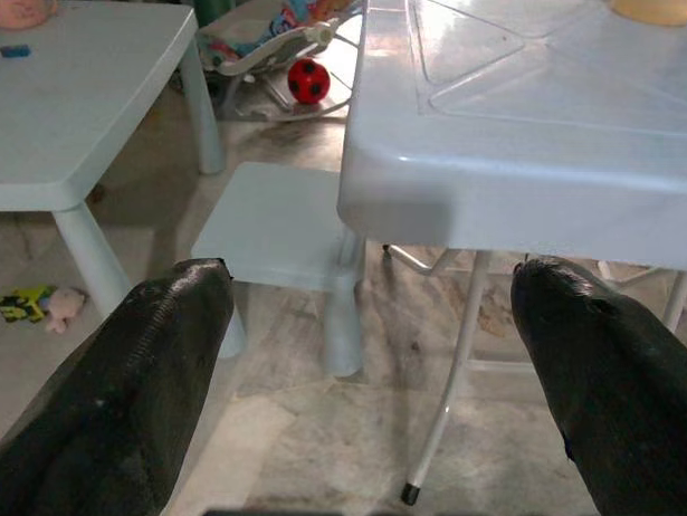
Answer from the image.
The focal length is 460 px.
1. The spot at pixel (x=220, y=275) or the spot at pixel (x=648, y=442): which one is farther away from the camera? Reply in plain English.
Depth comparison of the spot at pixel (x=220, y=275) and the spot at pixel (x=648, y=442): the farther is the spot at pixel (x=220, y=275).
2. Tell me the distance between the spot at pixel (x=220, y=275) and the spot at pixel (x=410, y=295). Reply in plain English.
The spot at pixel (x=410, y=295) lies at a distance from the spot at pixel (x=220, y=275) of about 0.992 m.
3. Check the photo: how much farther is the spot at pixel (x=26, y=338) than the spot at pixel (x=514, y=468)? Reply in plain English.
The distance from the camera to the spot at pixel (x=26, y=338) minus the distance to the spot at pixel (x=514, y=468) comes out to 0.125 m.
